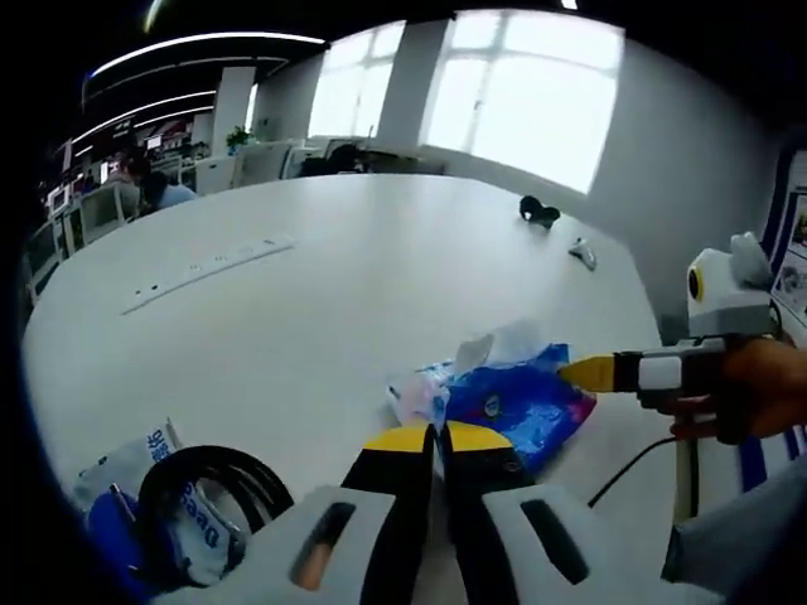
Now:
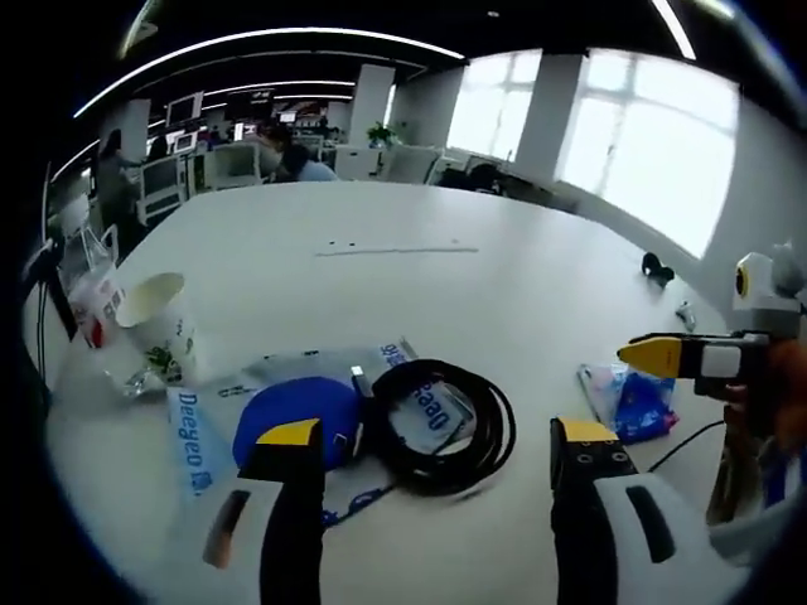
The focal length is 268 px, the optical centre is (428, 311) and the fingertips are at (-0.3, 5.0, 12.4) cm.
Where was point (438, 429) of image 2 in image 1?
[214, 546]
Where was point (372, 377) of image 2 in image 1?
[137, 488]
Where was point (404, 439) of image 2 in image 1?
[190, 560]
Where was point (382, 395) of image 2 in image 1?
[148, 511]
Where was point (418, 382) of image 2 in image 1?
[179, 484]
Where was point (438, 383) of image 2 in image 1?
[196, 485]
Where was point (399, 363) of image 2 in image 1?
[159, 460]
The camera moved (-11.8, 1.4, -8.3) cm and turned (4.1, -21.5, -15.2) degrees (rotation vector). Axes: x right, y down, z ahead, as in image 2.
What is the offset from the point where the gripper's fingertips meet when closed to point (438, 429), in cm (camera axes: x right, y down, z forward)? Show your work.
Same point in image 1: (214, 546)
Lens distortion: too large to triangulate
Depth by eye ≈ 17.7 cm
Right of the camera ≈ 0.7 cm
Down from the camera ≈ 8.4 cm
From the fingertips = (right, down, depth) - fingertips = (0.7, 8.4, 17.7) - (-0.3, 5.0, 12.4) = (1.0, 3.4, 5.3) cm
Between the fingers? no
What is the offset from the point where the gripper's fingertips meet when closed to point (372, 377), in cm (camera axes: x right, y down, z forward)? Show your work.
Same point in image 1: (137, 488)
Lens distortion: too large to triangulate
Depth by eye ≈ 20.4 cm
Right of the camera ≈ -4.4 cm
Down from the camera ≈ 5.2 cm
From the fingertips = (right, down, depth) - fingertips = (-4.4, 5.2, 20.4) - (-0.3, 5.0, 12.4) = (-4.1, 0.2, 8.0) cm
Between the fingers? no
